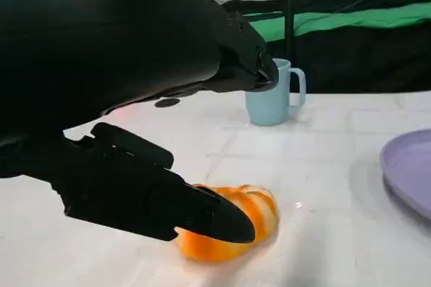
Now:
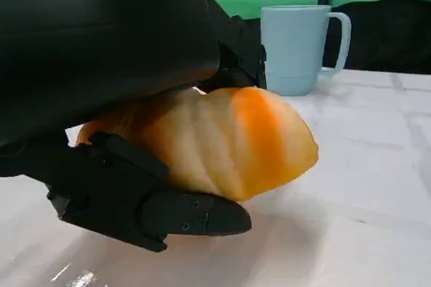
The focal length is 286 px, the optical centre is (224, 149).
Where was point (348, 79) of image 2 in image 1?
[311, 105]
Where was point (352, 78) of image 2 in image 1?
[314, 104]
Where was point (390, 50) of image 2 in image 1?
[347, 68]
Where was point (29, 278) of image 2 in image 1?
[144, 261]
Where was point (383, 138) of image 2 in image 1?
[330, 156]
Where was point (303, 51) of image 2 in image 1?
[274, 95]
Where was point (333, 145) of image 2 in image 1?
[298, 165]
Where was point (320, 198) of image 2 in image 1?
[289, 201]
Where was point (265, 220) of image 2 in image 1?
hidden
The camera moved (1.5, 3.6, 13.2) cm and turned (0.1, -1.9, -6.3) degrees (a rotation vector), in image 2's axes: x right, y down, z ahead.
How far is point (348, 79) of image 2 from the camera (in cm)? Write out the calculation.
In image 1: (311, 105)
Lens distortion: small
With the camera's turn undone = (311, 105) rotated by (-0.1, 1.9, 6.3) degrees = (326, 115)
Disparity in y = 115 - 79 = 36 px
Pixels from centre = 115 - 149 = -34 px
Depth = (focal length × move down - pixels from centre × move ahead) / disparity = (286 × 3.6 - (-34) × 13.2) / 36 = (1029.6 - (-448.8)) / 36 = 1478.4 / 36 = 41.1 cm
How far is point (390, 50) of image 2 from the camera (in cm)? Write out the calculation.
In image 1: (347, 68)
Lens distortion: small
With the camera's turn undone = (347, 68) rotated by (-0.1, 1.9, 6.3) degrees = (367, 82)
Disparity in y = 82 - 50 = 32 px
Pixels from centre = 82 - 149 = -67 px
Depth = (focal length × move down - pixels from centre × move ahead) / disparity = (286 × 3.6 - (-67) × 13.2) / 32 = (1029.6 - (-884.4)) / 32 = 1914 / 32 = 59.8 cm
